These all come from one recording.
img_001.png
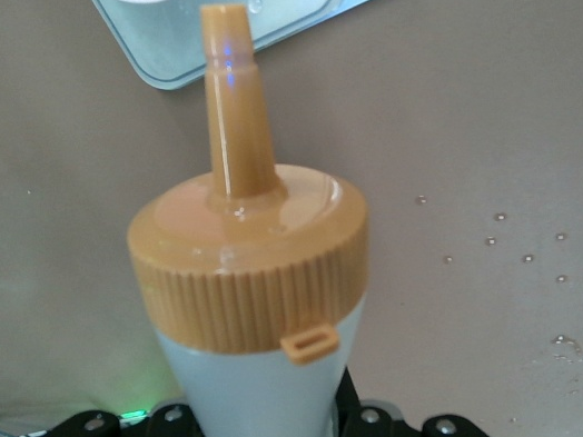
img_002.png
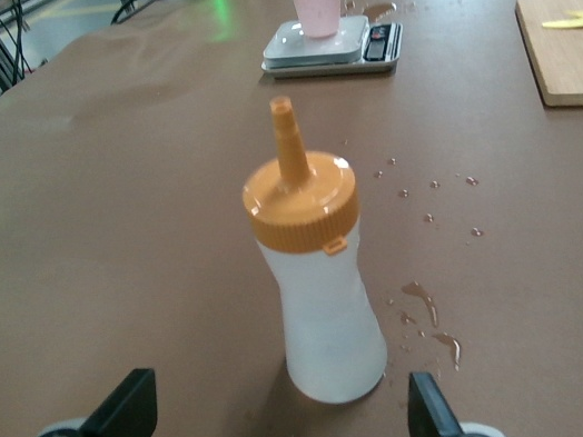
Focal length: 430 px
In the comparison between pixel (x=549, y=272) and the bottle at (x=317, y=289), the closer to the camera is the bottle at (x=317, y=289).
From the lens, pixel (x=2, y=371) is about 35.2 cm away.
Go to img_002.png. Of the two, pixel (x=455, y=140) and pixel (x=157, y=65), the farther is pixel (x=157, y=65).
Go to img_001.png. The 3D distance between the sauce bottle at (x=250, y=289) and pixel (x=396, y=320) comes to 39.0 cm.
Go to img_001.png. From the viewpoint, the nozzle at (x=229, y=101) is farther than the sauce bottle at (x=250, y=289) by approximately 19.9 cm.
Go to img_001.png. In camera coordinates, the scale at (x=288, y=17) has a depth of 26.7 cm.
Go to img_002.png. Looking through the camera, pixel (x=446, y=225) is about 37.6 cm away.
